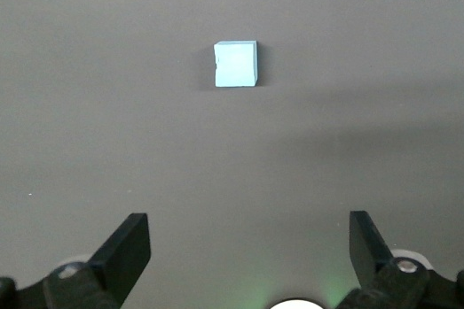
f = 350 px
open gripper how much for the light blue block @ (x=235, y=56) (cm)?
Approximately 6.1 cm.
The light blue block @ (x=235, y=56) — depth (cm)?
Approximately 50.5 cm.
